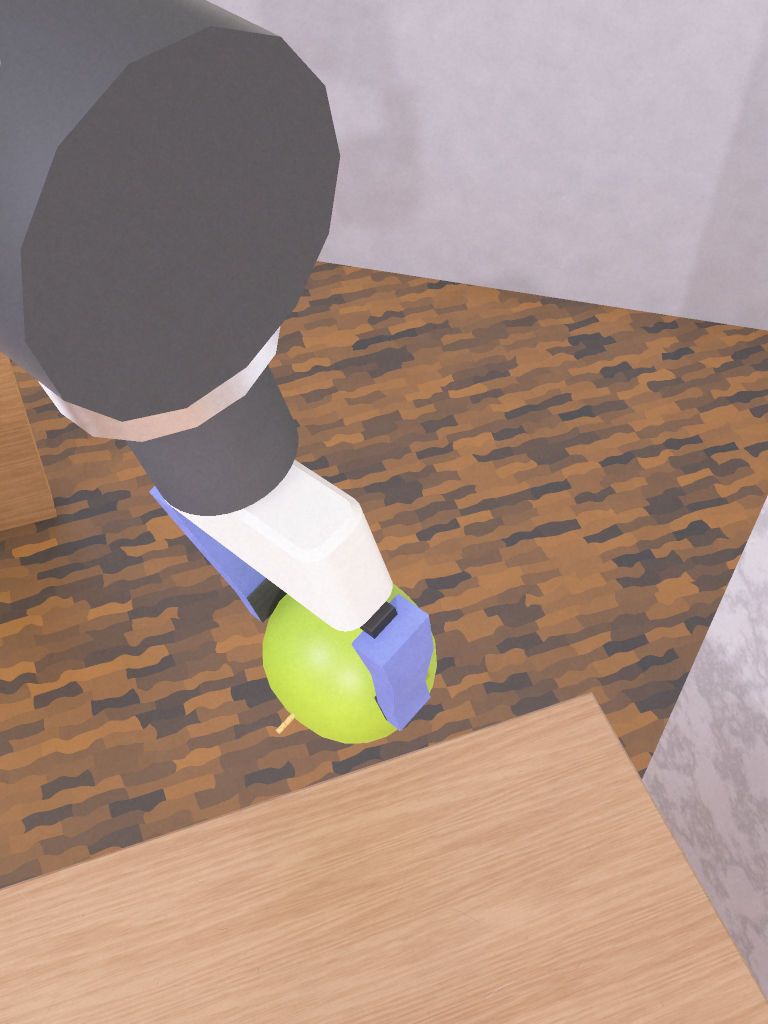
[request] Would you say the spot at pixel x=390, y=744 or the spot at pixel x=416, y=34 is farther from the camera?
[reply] The spot at pixel x=416, y=34.
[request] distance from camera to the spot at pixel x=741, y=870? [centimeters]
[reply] 115.8 cm.
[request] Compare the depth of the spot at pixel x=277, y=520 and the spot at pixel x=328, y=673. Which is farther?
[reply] The spot at pixel x=328, y=673.
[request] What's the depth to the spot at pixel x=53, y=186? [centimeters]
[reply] 21.4 cm.
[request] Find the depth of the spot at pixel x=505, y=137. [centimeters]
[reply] 203.8 cm.
